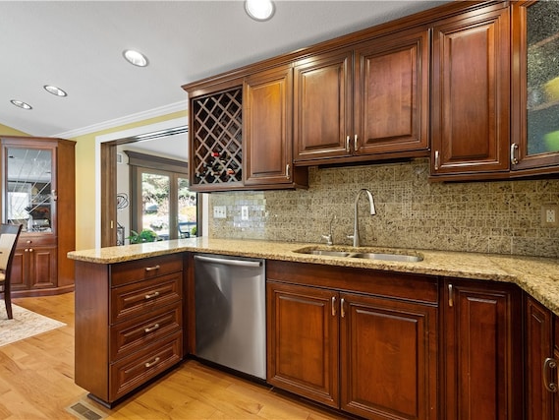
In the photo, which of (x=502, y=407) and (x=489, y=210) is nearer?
(x=502, y=407)

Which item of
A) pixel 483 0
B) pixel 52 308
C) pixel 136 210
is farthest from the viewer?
pixel 136 210

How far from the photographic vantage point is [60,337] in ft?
8.38

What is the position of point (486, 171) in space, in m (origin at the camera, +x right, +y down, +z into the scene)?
(1.11, -0.21, 1.58)

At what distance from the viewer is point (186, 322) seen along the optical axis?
2.14 m

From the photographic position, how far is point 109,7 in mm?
1977

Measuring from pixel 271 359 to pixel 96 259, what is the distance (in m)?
1.23

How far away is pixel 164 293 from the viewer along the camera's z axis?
1951 mm

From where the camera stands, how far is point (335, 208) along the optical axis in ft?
7.46

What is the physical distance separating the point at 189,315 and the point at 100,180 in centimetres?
269

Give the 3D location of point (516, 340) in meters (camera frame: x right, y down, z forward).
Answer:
(0.99, 0.55, 1.24)

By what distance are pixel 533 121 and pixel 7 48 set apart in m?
4.01

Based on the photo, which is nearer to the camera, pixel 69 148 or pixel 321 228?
pixel 321 228

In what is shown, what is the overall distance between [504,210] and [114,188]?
14.0 feet

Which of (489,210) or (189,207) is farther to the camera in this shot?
(189,207)

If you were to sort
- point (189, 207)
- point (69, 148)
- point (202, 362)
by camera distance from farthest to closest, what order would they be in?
point (189, 207) > point (69, 148) > point (202, 362)

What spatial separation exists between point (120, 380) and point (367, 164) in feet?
7.08

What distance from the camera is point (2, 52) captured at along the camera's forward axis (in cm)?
254

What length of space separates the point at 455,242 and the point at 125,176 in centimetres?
493

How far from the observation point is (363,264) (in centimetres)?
149

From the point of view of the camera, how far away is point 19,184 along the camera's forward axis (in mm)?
3801

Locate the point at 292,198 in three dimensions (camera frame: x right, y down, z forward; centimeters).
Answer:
(10, -10, 246)

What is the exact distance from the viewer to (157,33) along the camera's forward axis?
215cm
